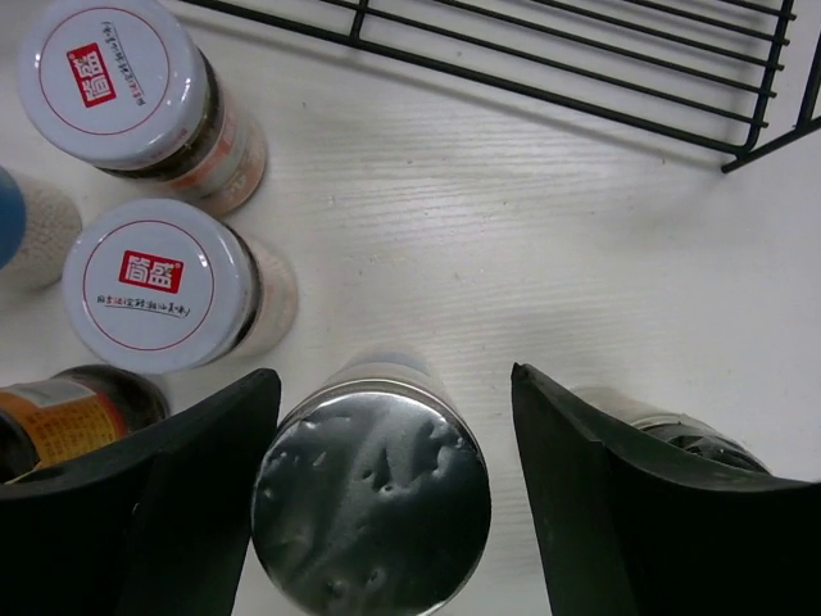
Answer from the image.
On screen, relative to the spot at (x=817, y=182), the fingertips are lower.
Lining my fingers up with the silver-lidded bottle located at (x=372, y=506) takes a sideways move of 0.3 cm left.
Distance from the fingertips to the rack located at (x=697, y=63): 26.0 cm.
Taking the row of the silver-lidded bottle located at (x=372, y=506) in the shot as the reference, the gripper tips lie above it.
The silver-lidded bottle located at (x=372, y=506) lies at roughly 10.5 cm from the camera.
